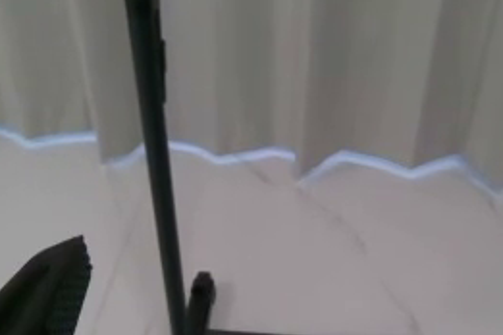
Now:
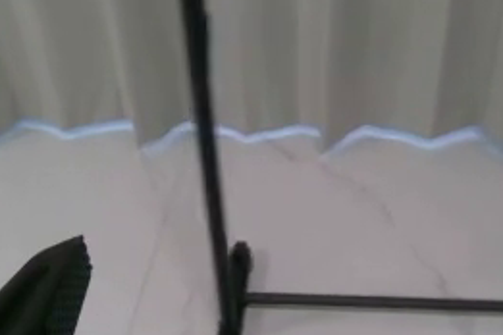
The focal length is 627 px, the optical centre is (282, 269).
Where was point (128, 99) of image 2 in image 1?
[94, 108]
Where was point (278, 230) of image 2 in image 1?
[246, 259]
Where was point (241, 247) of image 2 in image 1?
[204, 278]
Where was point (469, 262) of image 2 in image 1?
[444, 303]
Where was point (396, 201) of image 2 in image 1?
[371, 232]
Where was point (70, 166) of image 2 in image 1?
[31, 179]
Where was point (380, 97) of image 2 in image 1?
[360, 120]
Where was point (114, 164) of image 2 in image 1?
[78, 178]
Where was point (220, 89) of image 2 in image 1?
[193, 104]
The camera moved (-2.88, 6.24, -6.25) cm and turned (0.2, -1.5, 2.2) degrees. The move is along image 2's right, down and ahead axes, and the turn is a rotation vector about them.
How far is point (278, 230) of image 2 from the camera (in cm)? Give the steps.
In image 1: (246, 259)
Lens distortion: small
With the camera's turn undone = (246, 259) rotated by (-0.2, 1.5, -2.2) degrees = (262, 262)
Disparity in y = 262 − 230 = 32 px
Pixels from centre = 262 − 269 = -7 px
Depth = (focal length × move down − pixels from centre × move ahead) / disparity = (627 × 6.24 − (-7) × (-6.25)) / 32 = (3912.48 − 43.75) / 32 = 3868.73 / 32 = 120.9 cm
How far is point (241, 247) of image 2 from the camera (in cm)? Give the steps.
In image 1: (204, 278)
Lens distortion: small
With the camera's turn undone = (204, 278) rotated by (-0.2, 1.5, -2.2) degrees = (221, 283)
Disparity in y = 283 − 247 = 36 px
Pixels from centre = 283 − 269 = 14 px
Depth = (focal length × move down − pixels from centre × move ahead) / disparity = (627 × 6.24 − 14 × (-6.25)) / 36 = (3912.48 − (-87.5)) / 36 = 3999.98 / 36 = 111.1 cm
